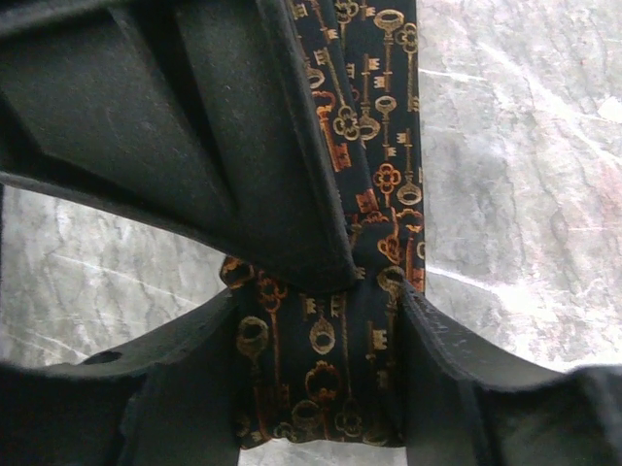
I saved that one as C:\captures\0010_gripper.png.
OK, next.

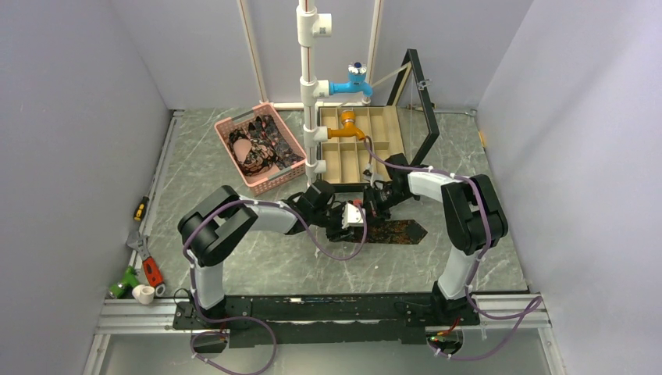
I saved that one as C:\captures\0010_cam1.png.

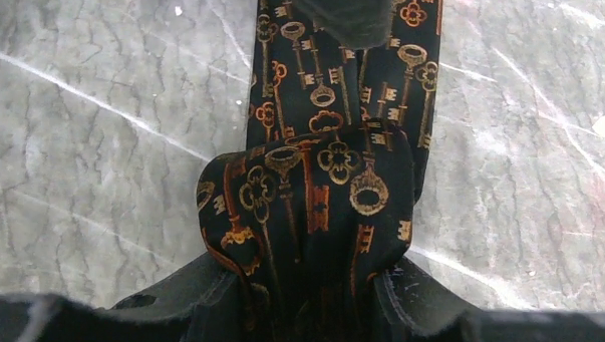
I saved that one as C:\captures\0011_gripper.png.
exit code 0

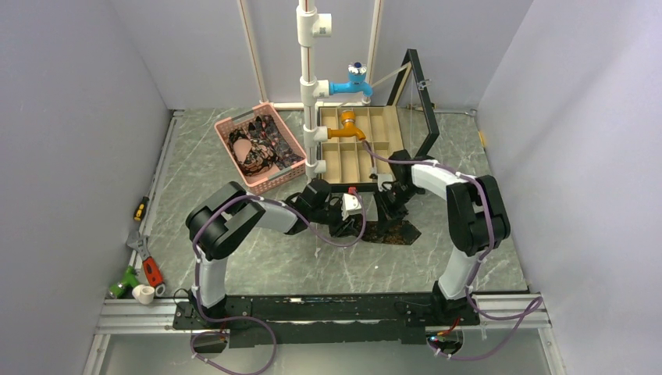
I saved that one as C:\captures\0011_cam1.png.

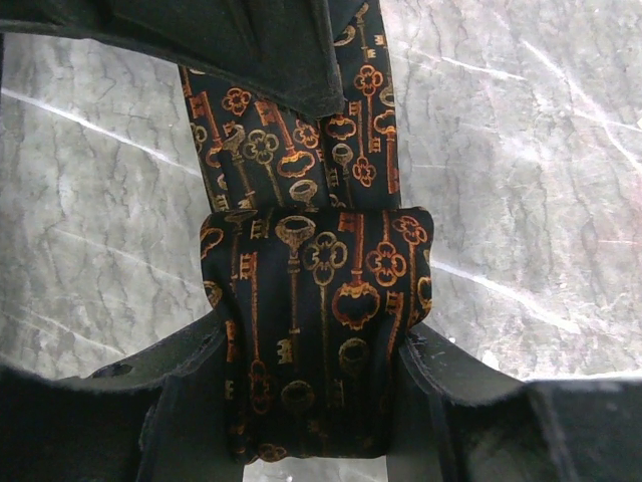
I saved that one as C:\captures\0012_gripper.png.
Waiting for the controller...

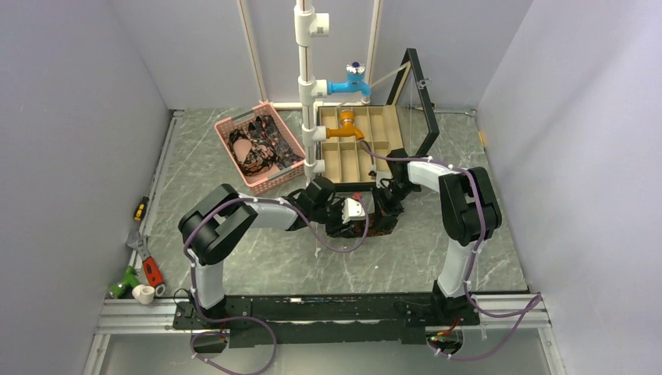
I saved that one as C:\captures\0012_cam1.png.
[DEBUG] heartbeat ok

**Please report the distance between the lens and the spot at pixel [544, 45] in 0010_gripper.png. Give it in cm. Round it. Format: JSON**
{"answer_cm": 16}

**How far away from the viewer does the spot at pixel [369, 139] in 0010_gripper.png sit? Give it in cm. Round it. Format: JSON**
{"answer_cm": 14}

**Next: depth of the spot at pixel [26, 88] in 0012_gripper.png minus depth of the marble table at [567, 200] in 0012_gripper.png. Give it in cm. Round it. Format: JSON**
{"answer_cm": 3}

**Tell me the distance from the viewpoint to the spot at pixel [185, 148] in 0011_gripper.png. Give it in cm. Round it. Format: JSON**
{"answer_cm": 17}

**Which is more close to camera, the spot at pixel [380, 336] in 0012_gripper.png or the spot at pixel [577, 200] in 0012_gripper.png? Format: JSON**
{"answer": "spot at pixel [380, 336] in 0012_gripper.png"}

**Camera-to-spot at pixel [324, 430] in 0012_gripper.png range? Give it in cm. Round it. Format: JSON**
{"answer_cm": 11}

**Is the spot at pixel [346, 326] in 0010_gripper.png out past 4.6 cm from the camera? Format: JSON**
{"answer": true}

